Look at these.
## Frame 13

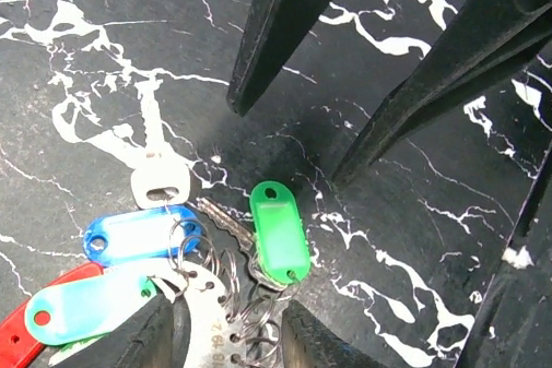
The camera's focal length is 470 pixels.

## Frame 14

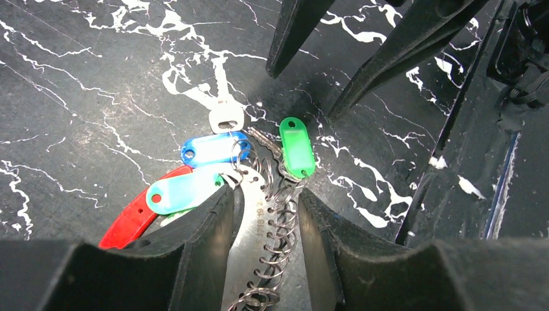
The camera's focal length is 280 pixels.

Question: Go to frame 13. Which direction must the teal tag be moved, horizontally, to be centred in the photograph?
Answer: Right

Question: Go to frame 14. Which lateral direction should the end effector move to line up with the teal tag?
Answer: Left

